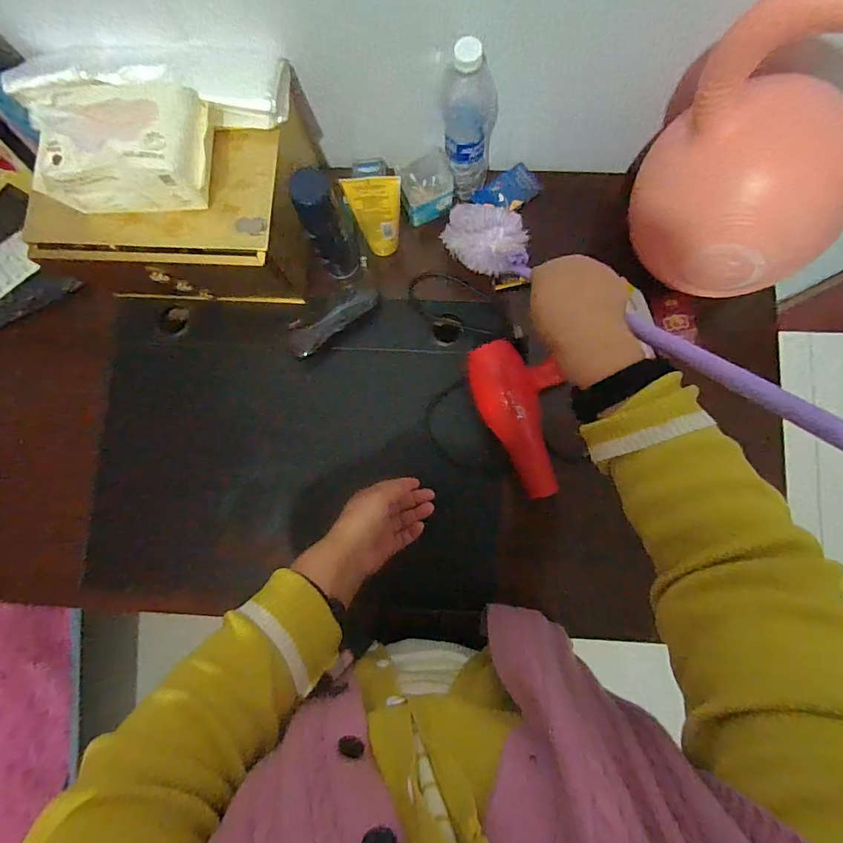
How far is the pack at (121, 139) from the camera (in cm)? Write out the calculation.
Endpoints: (38, 146), (213, 146)
True size: about 19.8 cm
Apparent size = 213 - 38 = 175 px
Focal length: about 450 px
Distance = focal length * true size / apparent size = 450 * 19.8 / 175 = 50.9 cm
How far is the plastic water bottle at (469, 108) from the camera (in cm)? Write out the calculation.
Endpoints: (468, 35), (467, 200)
True size: about 21.6 cm
Apparent size = sqrt((468 - 467)^2 + (200 - 35)^2) = 165 px
Distance = focal length * true size / apparent size = 450 * 21.6 / 165 = 58.9 cm
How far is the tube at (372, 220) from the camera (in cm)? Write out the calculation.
Endpoints: (376, 176), (376, 255)
True size: about 11.1 cm
Apparent size = 255 - 176 = 79 px
Distance = focal length * true size / apparent size = 450 * 11.1 / 79 = 63.2 cm
